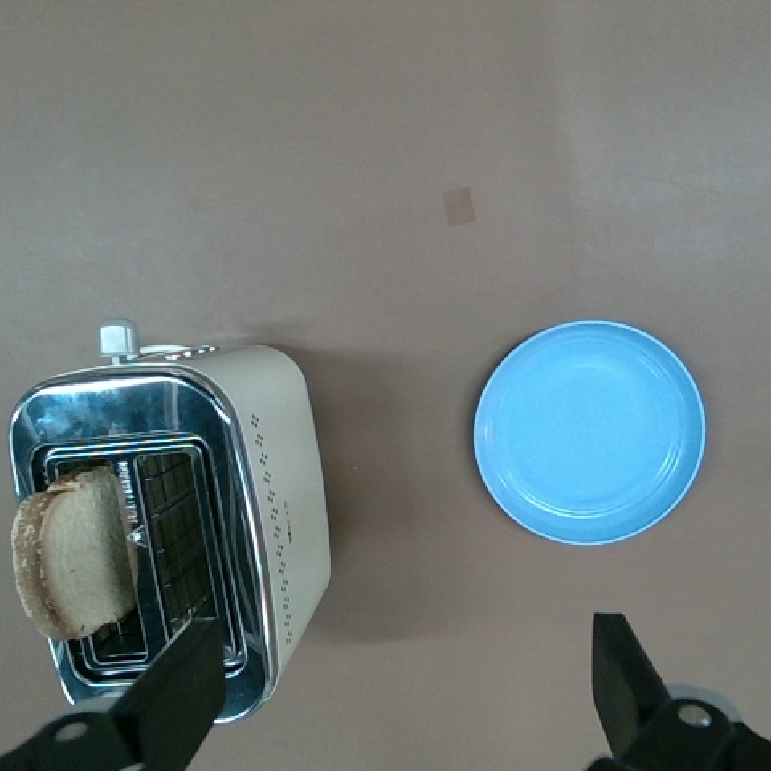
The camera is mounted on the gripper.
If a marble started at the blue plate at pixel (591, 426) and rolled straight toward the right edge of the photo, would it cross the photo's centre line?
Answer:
No
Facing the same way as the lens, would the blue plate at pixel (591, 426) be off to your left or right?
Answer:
Right
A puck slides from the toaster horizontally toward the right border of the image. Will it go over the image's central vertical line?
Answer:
Yes
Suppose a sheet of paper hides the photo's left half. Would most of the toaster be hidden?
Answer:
Yes
